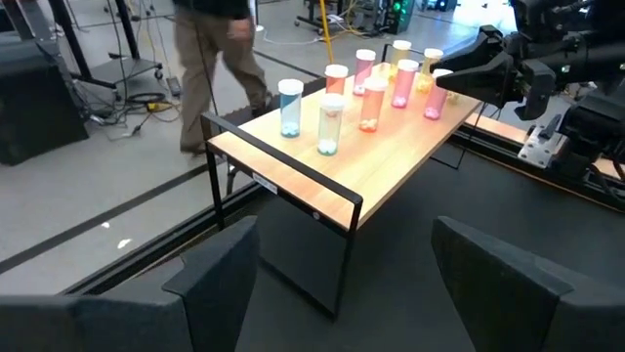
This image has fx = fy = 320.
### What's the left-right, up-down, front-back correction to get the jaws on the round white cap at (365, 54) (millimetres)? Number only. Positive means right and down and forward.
[61, -69, 388]

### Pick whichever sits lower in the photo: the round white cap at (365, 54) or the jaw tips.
the jaw tips

